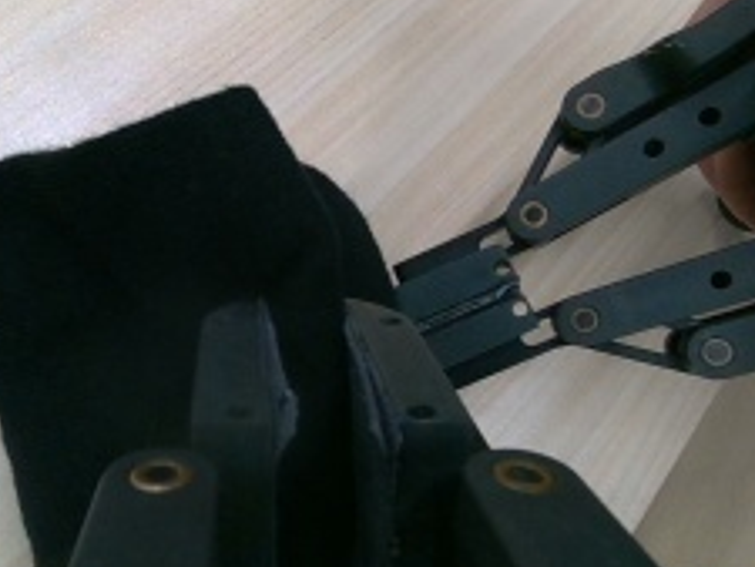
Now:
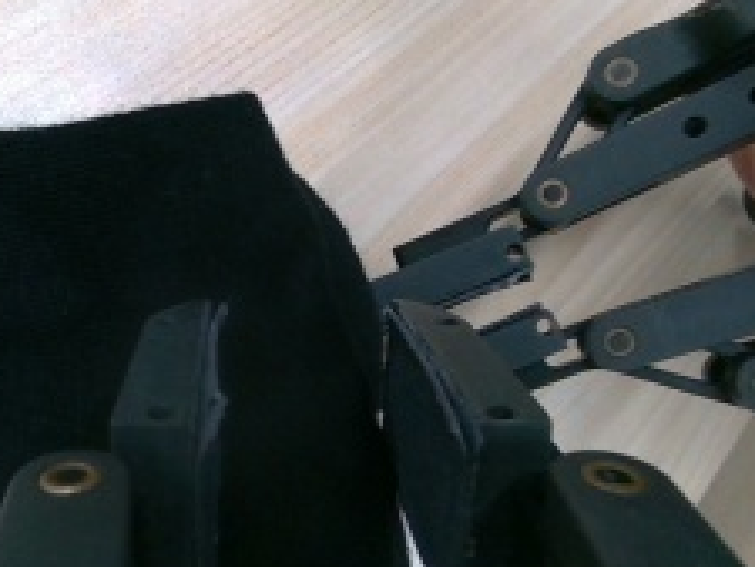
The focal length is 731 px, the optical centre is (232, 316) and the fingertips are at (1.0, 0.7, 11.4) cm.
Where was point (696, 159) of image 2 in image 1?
[656, 176]
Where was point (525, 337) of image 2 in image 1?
[501, 319]
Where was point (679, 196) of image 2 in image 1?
[661, 197]
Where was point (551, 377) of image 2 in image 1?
[528, 354]
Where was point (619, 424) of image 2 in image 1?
[597, 393]
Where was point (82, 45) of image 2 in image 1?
[55, 82]
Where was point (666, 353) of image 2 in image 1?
[626, 330]
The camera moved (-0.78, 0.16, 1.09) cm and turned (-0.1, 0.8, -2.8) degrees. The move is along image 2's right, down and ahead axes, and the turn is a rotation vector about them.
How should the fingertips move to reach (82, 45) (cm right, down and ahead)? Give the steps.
Match in image 1: (55, 82)
Lens distortion: small
With the camera's turn undone = (55, 82) rotated by (0.1, -0.8, 2.8) degrees = (56, 71)
Disparity in x = 56 - 82 = -26 px
Pixels from centre = 56 - 232 = -176 px
Depth = (focal length · move right - pixels from centre · move ahead) / disparity = (731 · (-0.78) - (-176) · 1.09) / (-26) = (-570.18 - (-191.84)) / (-26) = -378.34 / (-26) = 14.6 cm
Right of the camera = (x - centre x) · depth / focal length = (82 - 232) · 14.6 / 731 = -3.0 cm
Down from the camera = (y - centre y) · depth / focal length = (45 - 316) · 14.6 / 731 = -5.4 cm
From the fingertips = (right, down, depth) - fingertips = (-3.0, -5.4, 14.6) - (1.0, 0.7, 11.4) = (-4.0, -6.1, 3.2) cm
Would closing now pinch that exact spot? no
